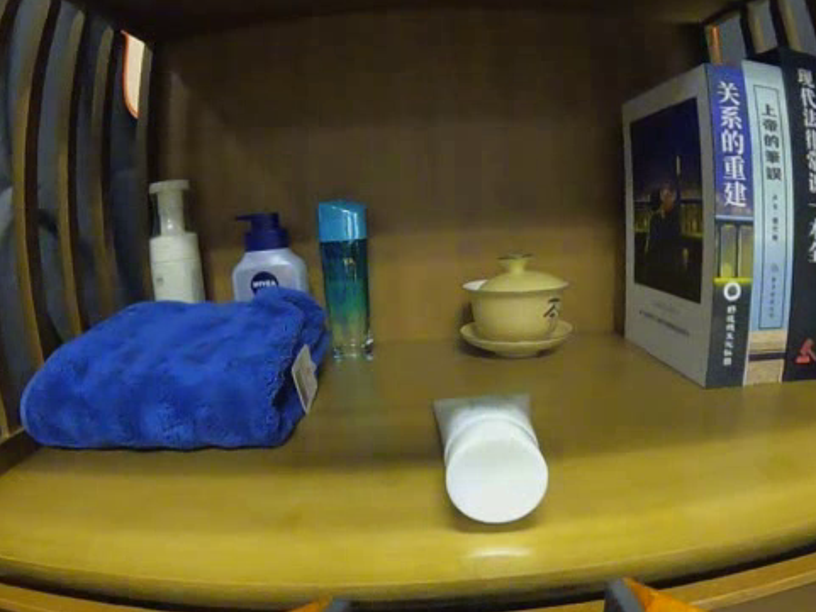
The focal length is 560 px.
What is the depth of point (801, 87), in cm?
26.5
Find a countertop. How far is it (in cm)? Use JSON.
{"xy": [184, 519], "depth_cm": 20.9}
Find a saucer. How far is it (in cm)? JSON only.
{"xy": [516, 348], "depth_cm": 42.2}
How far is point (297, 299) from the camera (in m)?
0.384
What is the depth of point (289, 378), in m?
0.306
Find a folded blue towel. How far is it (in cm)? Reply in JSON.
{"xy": [175, 372], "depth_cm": 27.0}
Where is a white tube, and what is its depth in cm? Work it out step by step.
Pixel: (492, 460)
Opposite edges: (443, 466), (542, 451)
Size in the image = sqrt((542 - 443)^2 + (466 - 451)^2) = 100 px
Physical size ≈ 3.8 cm
Distance from the camera = focal length * physical size / size in the image = 560 * 3.8 / 100 = 21.3 cm
